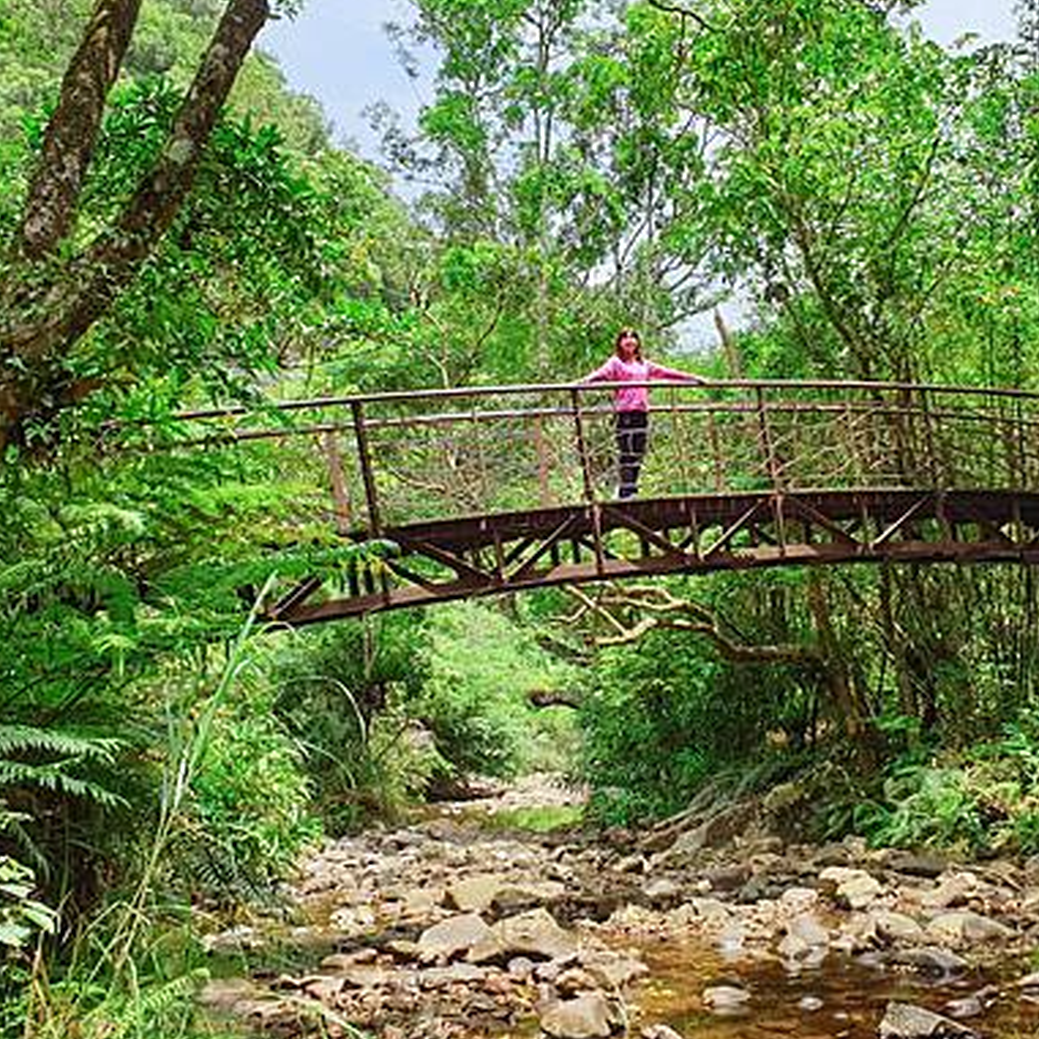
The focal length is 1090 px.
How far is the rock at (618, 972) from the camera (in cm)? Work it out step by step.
Edge pixels: (588, 974), (647, 965)
Actual span: about 32.3 cm
Apparent span = sqrt((647 - 588)^2 + (974 - 965)^2) = 60 px
Distance = focal length * actual span / apparent span = 1090 * 32.3 / 60 = 586.8 cm
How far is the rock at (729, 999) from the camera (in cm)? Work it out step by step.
Edge pixels: (701, 998), (751, 998)
Actual span: about 24.1 cm
Apparent span = 751 - 701 = 50 px
Distance = focal length * actual span / apparent span = 1090 * 24.1 / 50 = 525.4 cm
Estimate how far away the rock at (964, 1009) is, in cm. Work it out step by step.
Edge pixels: (941, 1011), (990, 1004)
Actual span: about 22.0 cm
Apparent span = sqrt((990 - 941)^2 + (1011 - 1004)^2) = 49 px
Distance = focal length * actual span / apparent span = 1090 * 22.0 / 49 = 489.4 cm
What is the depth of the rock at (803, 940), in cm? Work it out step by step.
Edge pixels: (778, 940), (830, 940)
Actual span: about 30.4 cm
Apparent span = 830 - 778 = 52 px
Distance = focal length * actual span / apparent span = 1090 * 30.4 / 52 = 637.2 cm
